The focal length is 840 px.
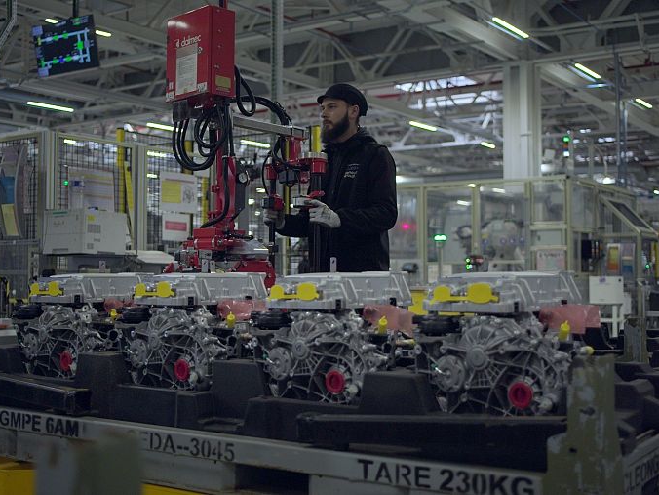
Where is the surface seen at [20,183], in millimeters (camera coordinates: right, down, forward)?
(-2385, -497, 6441)

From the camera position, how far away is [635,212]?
40.3 ft

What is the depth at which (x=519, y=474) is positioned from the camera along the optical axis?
2001 millimetres

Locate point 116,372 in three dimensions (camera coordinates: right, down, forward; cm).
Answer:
(-77, 45, 302)

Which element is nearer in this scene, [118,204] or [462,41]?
[118,204]

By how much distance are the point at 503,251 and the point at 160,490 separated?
29.8 ft

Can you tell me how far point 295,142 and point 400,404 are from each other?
1.84 meters

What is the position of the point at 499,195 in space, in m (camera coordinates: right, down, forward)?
(2.33, -0.71, 11.50)

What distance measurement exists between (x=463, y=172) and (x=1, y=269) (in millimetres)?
22741

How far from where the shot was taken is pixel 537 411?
2237 mm

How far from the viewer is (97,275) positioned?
3.61m

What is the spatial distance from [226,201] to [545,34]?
10.1m

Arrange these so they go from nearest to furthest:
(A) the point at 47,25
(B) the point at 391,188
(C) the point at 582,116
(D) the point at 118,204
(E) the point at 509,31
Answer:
(B) the point at 391,188, (D) the point at 118,204, (A) the point at 47,25, (E) the point at 509,31, (C) the point at 582,116

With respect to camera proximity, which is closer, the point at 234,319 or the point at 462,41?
the point at 234,319

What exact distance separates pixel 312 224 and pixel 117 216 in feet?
9.02

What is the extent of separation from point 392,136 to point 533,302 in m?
20.3

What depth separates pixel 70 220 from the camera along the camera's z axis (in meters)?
5.90

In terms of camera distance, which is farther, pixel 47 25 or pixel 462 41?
pixel 462 41

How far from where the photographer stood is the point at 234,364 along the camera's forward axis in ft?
8.99

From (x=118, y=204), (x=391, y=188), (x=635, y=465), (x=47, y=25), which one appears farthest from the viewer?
(x=47, y=25)

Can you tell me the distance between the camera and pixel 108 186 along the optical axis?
23.1 feet

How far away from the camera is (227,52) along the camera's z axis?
12.3 ft

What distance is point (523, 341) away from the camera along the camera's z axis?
2.27 meters
